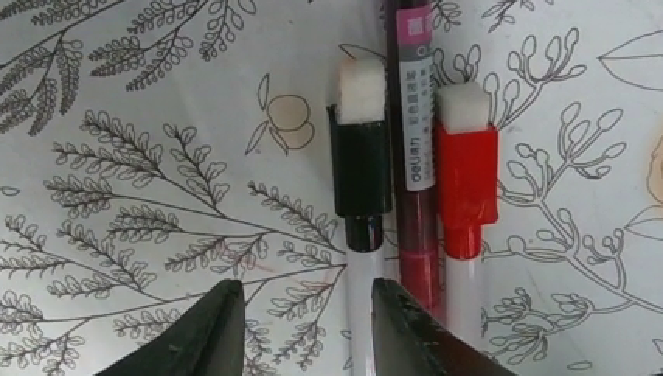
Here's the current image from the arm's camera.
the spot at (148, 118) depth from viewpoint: 151 mm
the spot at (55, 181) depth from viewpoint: 156 mm
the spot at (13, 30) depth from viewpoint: 140 mm
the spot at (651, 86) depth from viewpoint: 156 mm
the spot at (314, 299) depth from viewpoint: 176 mm
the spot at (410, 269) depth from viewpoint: 166 mm
